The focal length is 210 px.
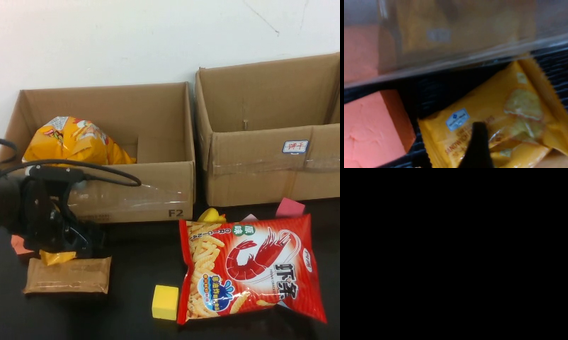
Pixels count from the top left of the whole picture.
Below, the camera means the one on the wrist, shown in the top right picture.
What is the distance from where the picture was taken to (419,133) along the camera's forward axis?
145 millimetres

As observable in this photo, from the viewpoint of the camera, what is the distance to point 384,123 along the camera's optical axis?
111 millimetres

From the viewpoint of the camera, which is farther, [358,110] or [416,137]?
[416,137]

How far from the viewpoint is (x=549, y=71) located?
0.495ft

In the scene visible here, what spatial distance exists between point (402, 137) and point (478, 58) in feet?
0.240

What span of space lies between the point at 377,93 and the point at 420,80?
0.040 metres

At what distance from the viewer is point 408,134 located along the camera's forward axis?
12.9cm

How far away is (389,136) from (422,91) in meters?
0.044

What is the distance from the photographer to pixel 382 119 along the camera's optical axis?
0.111 metres

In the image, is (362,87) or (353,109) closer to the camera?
(353,109)

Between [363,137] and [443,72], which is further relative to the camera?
[443,72]

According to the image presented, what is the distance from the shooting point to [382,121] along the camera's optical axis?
111 mm

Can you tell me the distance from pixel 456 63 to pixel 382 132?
6.8 cm

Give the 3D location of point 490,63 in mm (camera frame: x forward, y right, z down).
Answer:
(149, 25, -17)

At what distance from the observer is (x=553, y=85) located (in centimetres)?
15.1

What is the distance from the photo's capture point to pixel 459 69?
0.148 m

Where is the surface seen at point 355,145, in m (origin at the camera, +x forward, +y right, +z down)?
(0.110, -0.051, 0.030)

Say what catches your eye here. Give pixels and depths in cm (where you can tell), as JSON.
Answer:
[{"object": "taped box wall", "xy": [449, 39]}, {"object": "orange block", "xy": [368, 129], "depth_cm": 11.0}, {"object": "small yellow sandwich-cracker packet", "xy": [501, 115]}]
